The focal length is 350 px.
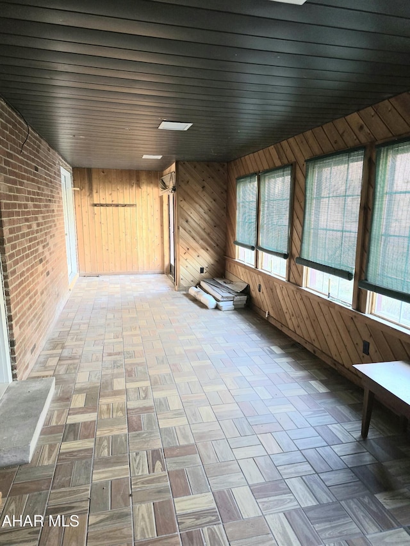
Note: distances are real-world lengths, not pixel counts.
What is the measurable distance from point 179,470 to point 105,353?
6.12 feet

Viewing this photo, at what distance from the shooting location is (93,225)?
7613 mm

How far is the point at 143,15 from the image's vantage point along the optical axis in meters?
1.55

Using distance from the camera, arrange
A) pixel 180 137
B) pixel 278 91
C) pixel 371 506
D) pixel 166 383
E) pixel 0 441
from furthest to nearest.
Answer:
pixel 180 137 > pixel 166 383 > pixel 278 91 > pixel 0 441 > pixel 371 506

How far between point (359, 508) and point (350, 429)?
701 millimetres

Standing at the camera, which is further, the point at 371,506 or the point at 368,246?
the point at 368,246

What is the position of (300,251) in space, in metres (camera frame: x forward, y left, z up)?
(3.86, -1.06, 0.24)

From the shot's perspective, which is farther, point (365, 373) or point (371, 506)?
point (365, 373)

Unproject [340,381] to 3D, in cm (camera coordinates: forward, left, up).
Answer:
(313, -122, -98)

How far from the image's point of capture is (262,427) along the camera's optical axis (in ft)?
8.02

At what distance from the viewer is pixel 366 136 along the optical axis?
9.36ft

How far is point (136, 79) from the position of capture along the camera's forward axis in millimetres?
2270

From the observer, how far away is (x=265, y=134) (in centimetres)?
396

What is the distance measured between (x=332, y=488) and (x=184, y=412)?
1119 millimetres

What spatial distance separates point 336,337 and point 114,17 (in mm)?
2983

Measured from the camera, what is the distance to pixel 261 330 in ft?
14.5

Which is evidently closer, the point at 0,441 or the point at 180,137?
the point at 0,441

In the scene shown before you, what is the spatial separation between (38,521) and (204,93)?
9.23 ft

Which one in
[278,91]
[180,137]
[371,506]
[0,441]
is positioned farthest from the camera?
[180,137]

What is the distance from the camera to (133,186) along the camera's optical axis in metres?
7.65

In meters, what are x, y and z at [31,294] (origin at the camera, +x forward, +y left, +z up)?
(3.37, 1.69, -0.21)

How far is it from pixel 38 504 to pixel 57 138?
3850mm

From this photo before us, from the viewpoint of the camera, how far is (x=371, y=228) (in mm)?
2809
